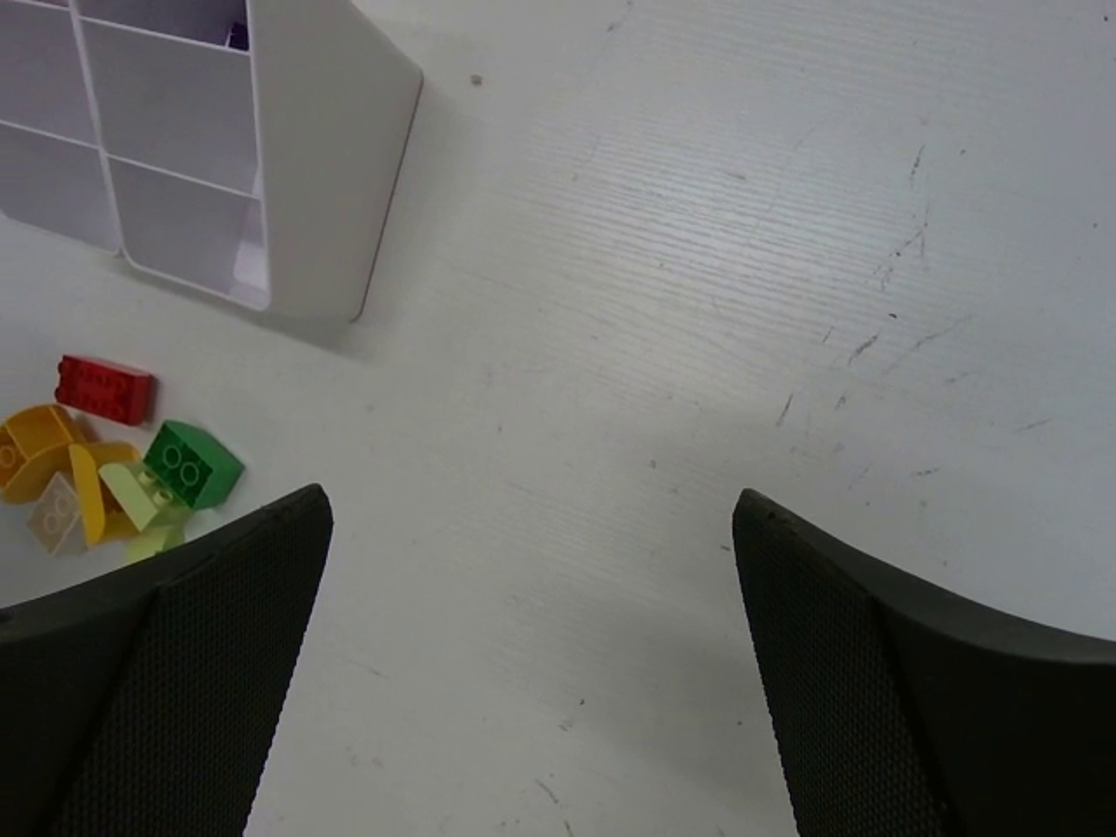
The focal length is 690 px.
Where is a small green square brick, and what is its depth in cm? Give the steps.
Pixel: (192, 462)
Opposite edges: (157, 436), (227, 494)
Apparent span = sqrt((227 - 157)^2 + (494 - 436)^2) = 91 px
Physical span ≈ 5.3 cm
Distance = focal length * physical span / apparent span = 690 * 5.3 / 91 = 40.2 cm
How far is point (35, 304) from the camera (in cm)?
45.7
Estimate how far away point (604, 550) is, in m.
0.34
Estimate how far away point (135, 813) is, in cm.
8.4
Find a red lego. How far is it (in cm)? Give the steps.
Pixel: (110, 391)
Opposite edges: (97, 414), (110, 363)
Apparent span = sqrt((110 - 97)^2 + (414 - 363)^2) = 53 px
Physical span ≈ 3.2 cm
Distance = focal length * physical span / apparent span = 690 * 3.2 / 53 = 41.7 cm
